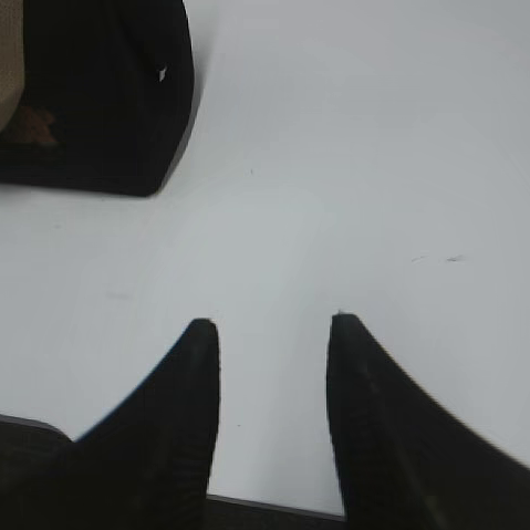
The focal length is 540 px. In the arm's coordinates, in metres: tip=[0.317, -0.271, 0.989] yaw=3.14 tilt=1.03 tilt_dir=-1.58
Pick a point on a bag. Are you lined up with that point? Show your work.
Bag: pixel (92, 111)
Where the gripper would land if lowered straight down: (266, 518)
Error right in the image ≈ -0.119 m
Error up in the image ≈ 0.246 m
Image right, in the arm's axes = (cos(yaw), sin(yaw)) = (cos(3.14), sin(3.14)) = (-1.000, 0.002)
Image up, in the arm's axes = (-sin(yaw), cos(yaw)) = (-0.002, -1.000)
Move = error right · image right + error up · image up = -0.119 · (-1.000, 0.002) + 0.246 · (-0.002, -1.000) = (0.119, -0.246) m
New position = tip + move = (0.317, -0.271) + (0.119, -0.246) = (0.436, -0.517) m
Distance to move = √(0.119² + (-0.246)²) = 0.273 m
Lined up (within 0.02 m)? 0.273 ≥ 0.02, so no
